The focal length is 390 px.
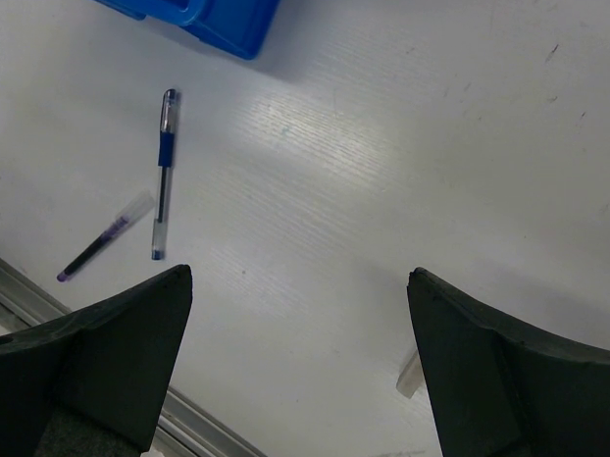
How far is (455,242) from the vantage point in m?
0.262

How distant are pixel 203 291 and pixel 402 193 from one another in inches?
7.43

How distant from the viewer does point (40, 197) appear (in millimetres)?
399

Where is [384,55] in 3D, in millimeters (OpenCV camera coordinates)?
(56, -122, 268)

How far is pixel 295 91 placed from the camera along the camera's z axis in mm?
293

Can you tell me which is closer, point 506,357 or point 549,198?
point 506,357

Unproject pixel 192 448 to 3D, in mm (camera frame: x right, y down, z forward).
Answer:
(-105, 206, 360)

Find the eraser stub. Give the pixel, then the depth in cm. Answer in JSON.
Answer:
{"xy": [410, 376], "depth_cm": 27.3}

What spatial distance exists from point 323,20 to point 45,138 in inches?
11.90

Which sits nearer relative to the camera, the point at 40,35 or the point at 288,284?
the point at 288,284

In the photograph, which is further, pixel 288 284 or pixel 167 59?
pixel 167 59

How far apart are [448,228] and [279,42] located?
7.43 inches

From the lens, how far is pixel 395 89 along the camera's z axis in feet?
0.879

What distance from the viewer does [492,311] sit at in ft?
0.319

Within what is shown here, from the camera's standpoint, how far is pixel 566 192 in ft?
0.776

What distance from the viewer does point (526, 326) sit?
0.088 meters

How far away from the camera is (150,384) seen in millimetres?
114

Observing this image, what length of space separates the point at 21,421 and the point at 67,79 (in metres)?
0.399
